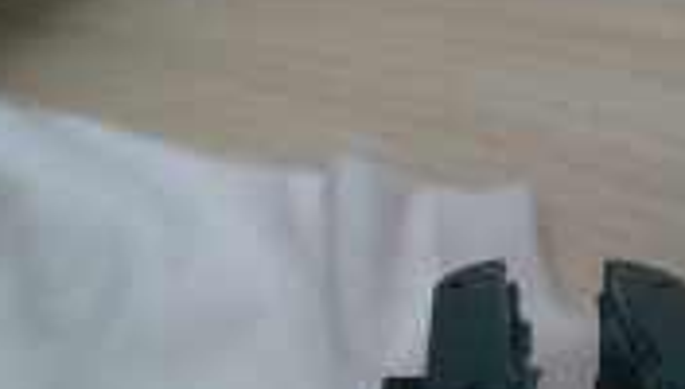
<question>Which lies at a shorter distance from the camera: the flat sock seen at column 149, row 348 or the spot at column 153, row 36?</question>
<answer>the flat sock seen at column 149, row 348</answer>
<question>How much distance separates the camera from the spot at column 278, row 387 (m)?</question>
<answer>0.146 metres</answer>
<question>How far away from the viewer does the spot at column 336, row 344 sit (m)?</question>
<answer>0.148 metres</answer>
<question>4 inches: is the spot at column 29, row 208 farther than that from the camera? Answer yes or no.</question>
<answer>yes</answer>
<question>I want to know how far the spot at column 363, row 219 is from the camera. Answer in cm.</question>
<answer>16.4 centimetres</answer>
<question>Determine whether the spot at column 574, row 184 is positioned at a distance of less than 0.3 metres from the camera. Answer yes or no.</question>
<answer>yes</answer>
